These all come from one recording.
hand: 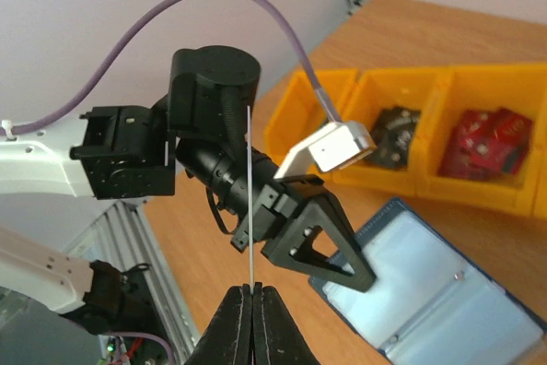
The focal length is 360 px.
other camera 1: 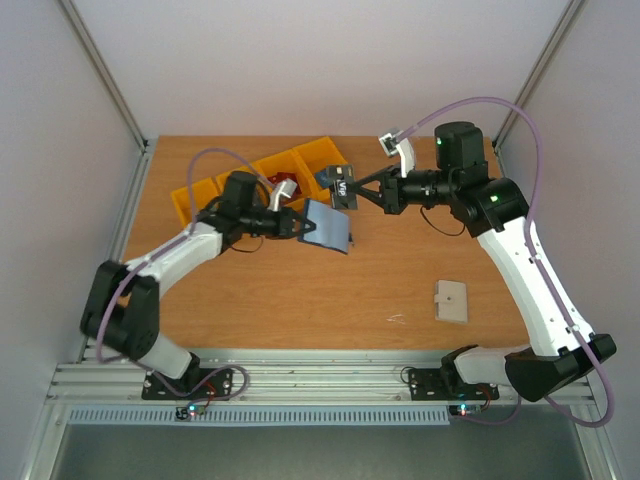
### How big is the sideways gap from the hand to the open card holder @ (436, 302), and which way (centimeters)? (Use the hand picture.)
right 13.1

